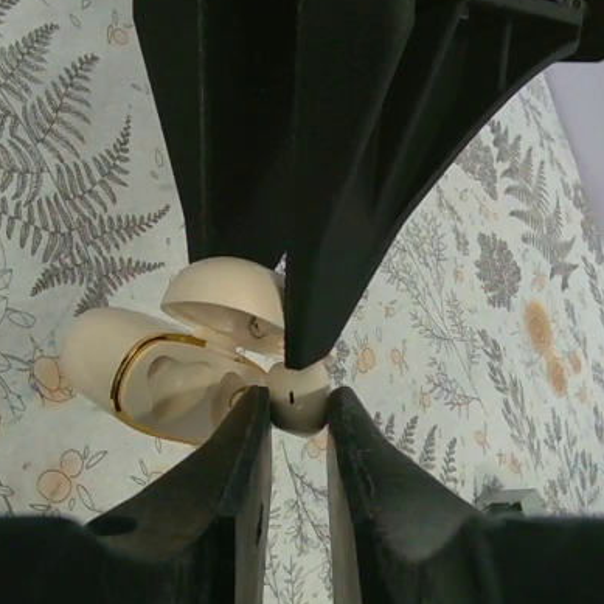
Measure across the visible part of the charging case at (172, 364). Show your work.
Real size ≈ 4.5 cm
Opposite edges: (93, 400), (283, 315)
Size in the image = √((283 − 93)² + (400 − 315)²) = 208 px
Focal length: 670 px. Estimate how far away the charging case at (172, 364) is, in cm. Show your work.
Distance from the camera = focal length × real size / size in the image = 670 × 4.5 / 208 = 14.5 cm
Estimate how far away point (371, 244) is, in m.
0.149
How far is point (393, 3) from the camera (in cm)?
11.0
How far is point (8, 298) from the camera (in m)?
0.245
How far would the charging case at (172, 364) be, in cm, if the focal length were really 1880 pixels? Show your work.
Distance from the camera = focal length × real size / size in the image = 1880 × 4.5 / 208 = 40.7 cm
